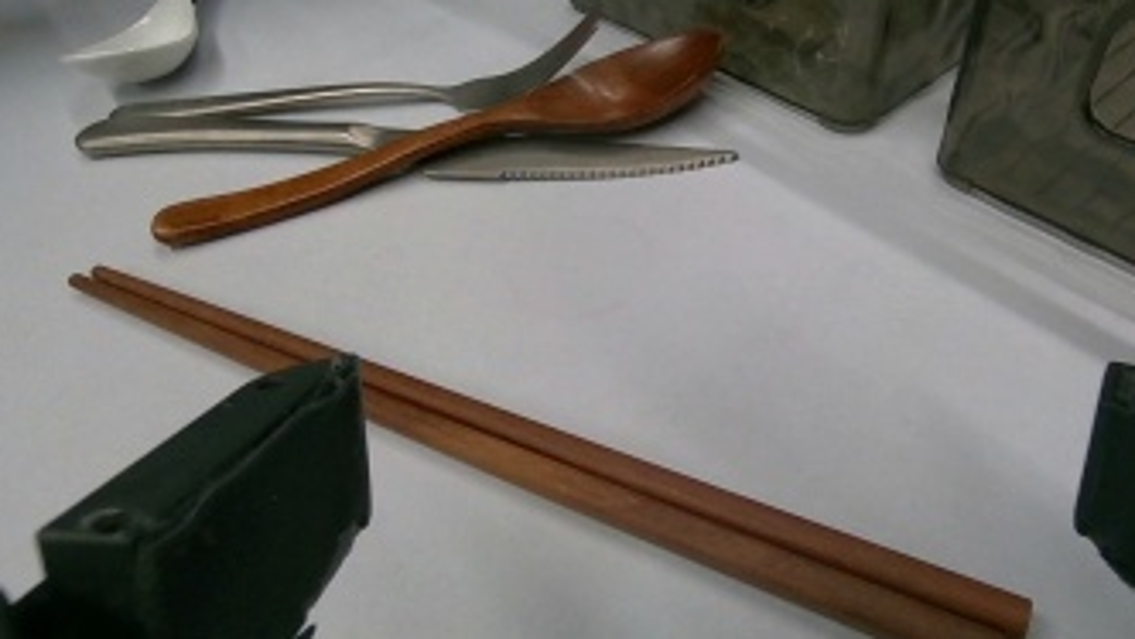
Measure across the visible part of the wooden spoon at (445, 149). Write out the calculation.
Actual span ≈ 17.5 cm
Opposite edges: (170, 241), (715, 60)
Span in pixels = sqrt((715 - 170)^2 + (241 - 60)^2) = 574 px
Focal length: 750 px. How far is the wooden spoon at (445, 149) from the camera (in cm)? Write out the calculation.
Distance from the camera = focal length * actual span / span in pixels = 750 * 17.5 / 574 = 22.9 cm
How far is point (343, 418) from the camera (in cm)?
8.0
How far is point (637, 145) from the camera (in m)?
0.233
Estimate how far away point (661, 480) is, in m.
0.149
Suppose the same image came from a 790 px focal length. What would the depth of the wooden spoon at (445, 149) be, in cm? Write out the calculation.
Distance from the camera = focal length * actual span / span in pixels = 790 * 17.5 / 574 = 24.1 cm
